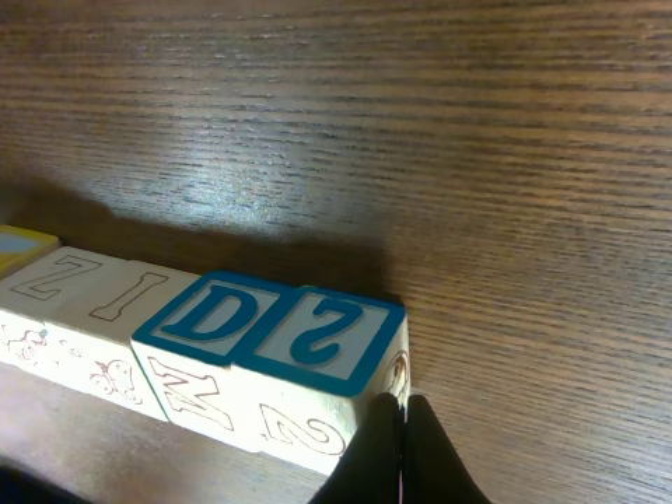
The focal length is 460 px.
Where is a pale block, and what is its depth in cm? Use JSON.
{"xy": [97, 321], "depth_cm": 11.5}
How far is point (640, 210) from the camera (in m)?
0.077
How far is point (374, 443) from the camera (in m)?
0.071
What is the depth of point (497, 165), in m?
0.082
